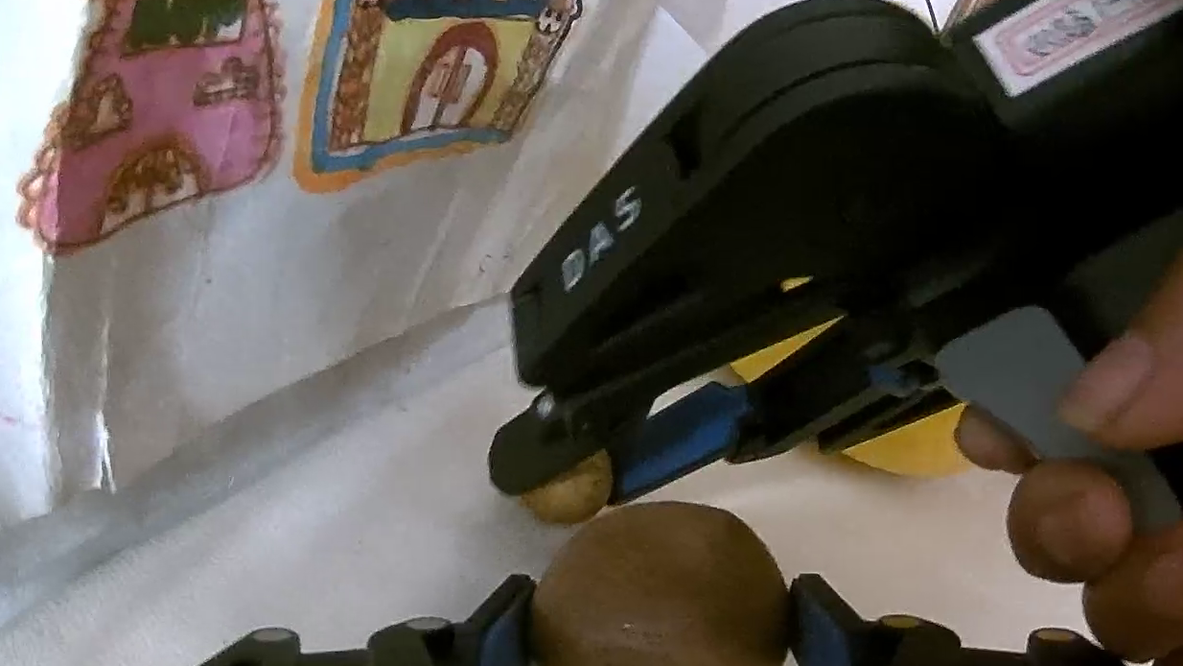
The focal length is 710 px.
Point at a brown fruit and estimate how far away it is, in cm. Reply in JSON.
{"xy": [663, 606], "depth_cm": 12.3}
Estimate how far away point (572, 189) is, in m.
0.231
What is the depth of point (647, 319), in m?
0.115
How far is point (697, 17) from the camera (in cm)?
24.0
